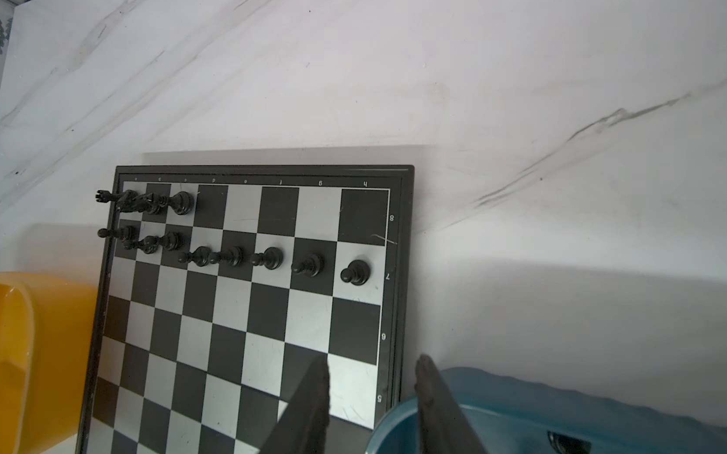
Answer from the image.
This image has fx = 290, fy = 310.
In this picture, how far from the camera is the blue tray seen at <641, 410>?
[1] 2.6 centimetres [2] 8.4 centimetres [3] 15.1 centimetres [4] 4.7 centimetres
3
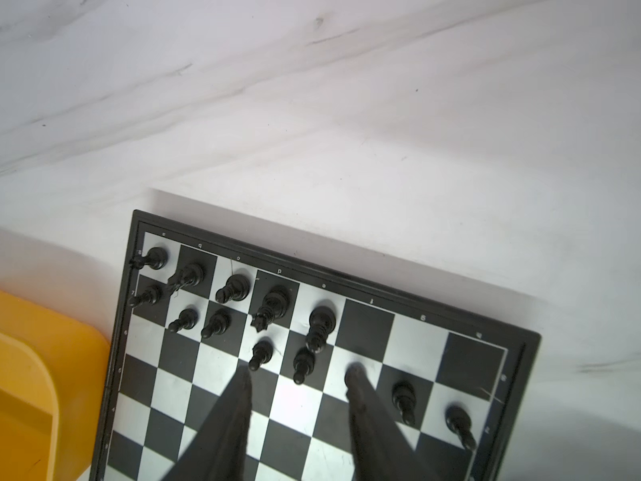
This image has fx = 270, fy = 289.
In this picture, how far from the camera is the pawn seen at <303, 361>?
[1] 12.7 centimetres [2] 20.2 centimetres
2
